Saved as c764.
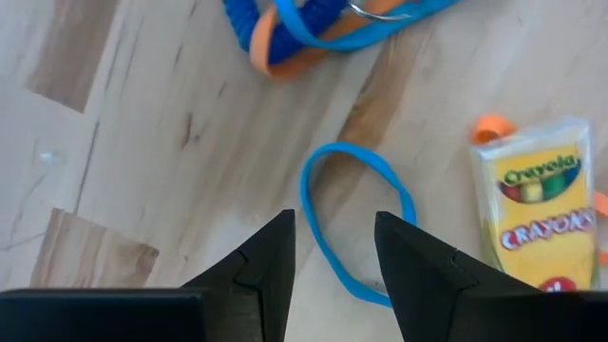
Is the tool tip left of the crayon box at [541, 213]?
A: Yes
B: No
A
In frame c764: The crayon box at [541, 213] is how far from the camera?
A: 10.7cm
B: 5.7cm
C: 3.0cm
A
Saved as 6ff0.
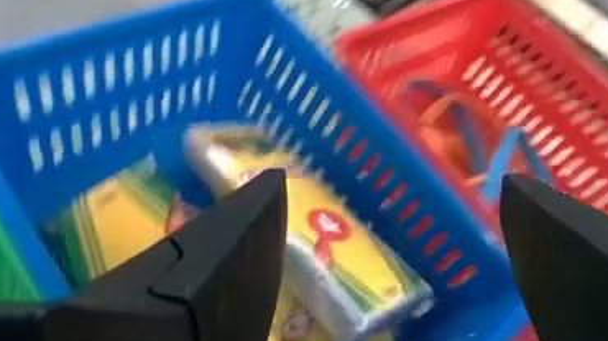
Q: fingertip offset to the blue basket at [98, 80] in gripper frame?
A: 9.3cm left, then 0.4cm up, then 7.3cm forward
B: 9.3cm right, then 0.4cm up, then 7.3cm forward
A
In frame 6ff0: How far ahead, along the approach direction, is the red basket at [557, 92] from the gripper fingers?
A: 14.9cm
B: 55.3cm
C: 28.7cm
A
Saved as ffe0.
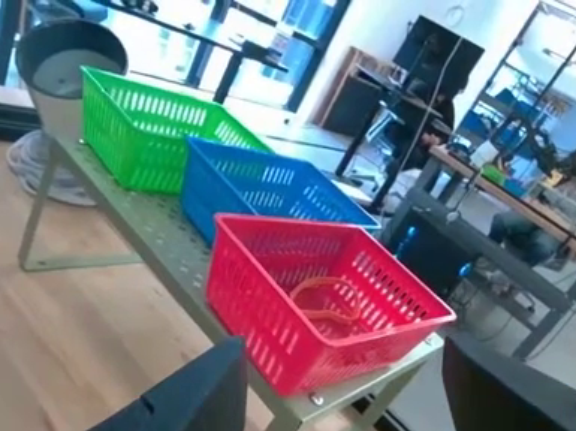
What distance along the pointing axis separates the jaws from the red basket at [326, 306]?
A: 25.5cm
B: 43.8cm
A
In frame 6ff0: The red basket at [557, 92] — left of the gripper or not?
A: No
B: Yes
A
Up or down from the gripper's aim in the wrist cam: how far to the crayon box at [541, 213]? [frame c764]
0.5cm up
